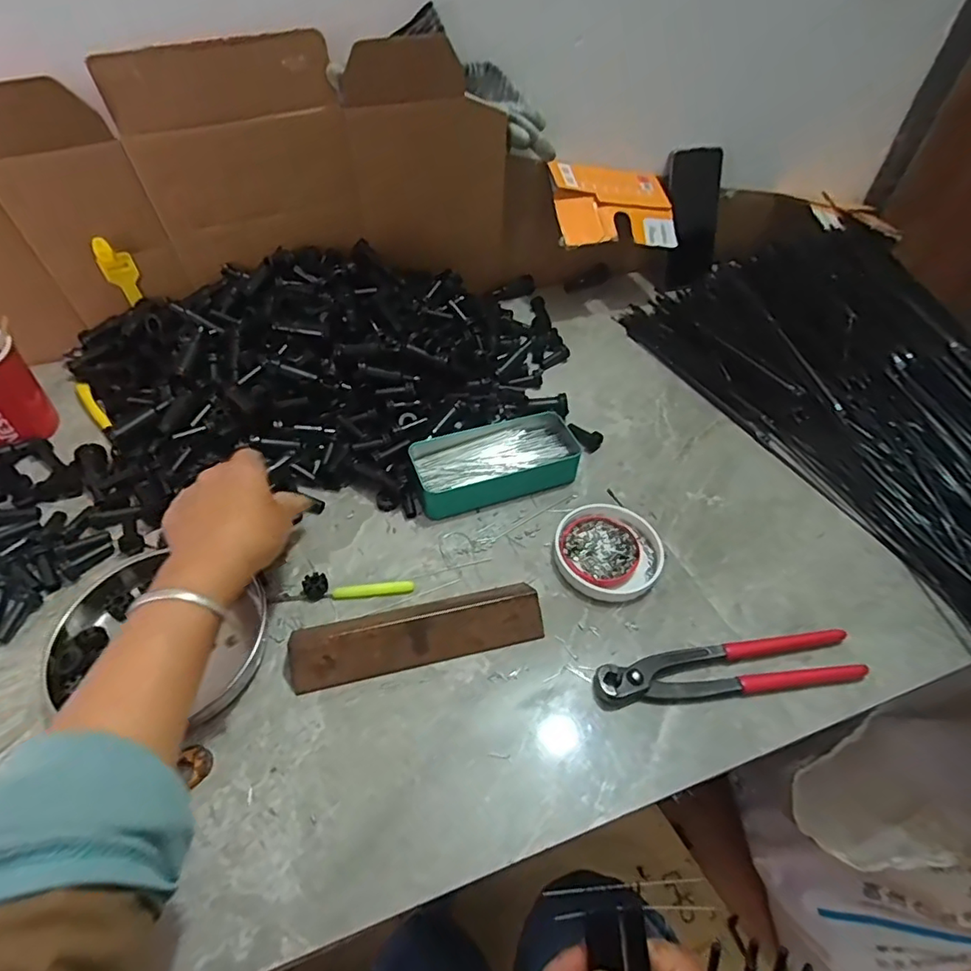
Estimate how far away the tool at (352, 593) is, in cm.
43.4
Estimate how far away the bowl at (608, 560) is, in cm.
47.7
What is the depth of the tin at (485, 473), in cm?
51.4
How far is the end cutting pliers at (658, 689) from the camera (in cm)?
40.1
